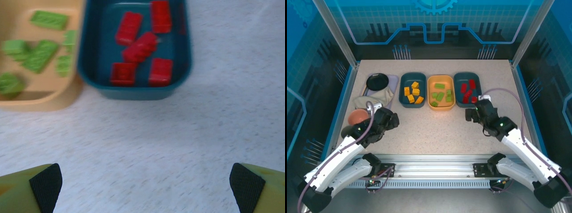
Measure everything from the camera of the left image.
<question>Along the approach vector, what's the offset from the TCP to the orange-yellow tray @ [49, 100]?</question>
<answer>Roughly 0.141 m</answer>
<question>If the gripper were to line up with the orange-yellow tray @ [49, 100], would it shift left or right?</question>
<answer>Left</answer>
